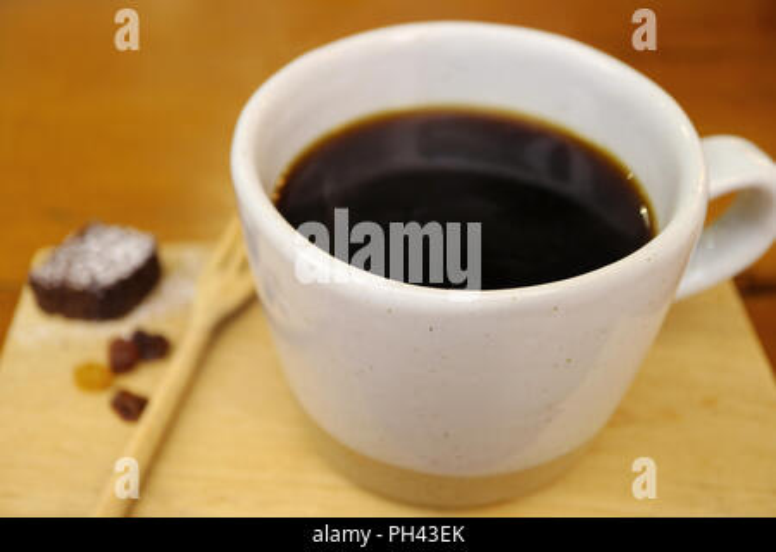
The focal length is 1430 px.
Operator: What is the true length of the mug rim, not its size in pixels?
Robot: 0.089 meters
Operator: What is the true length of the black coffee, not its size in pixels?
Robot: 0.079 meters
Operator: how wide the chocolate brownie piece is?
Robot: 0.030 meters
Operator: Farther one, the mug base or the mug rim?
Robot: the mug base
